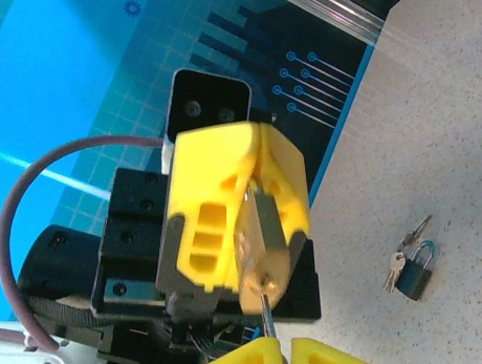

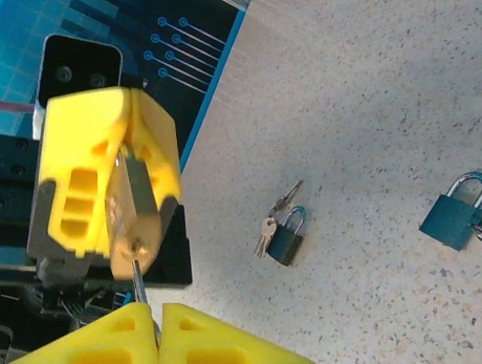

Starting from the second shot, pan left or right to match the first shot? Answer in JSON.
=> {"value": "left"}
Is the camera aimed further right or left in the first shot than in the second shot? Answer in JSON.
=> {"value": "left"}
